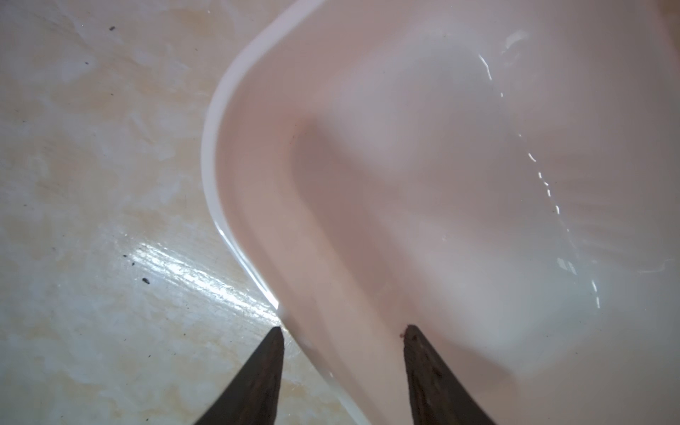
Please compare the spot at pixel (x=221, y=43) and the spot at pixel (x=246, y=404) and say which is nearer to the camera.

The spot at pixel (x=246, y=404).

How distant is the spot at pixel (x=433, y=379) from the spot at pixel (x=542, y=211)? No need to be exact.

About 139 mm.

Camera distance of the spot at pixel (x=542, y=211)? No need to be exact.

About 152 mm.

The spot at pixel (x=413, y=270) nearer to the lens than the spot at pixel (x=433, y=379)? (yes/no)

No.

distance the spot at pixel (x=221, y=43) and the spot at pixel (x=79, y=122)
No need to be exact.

About 98 mm.

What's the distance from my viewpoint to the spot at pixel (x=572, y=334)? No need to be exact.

About 162 mm.

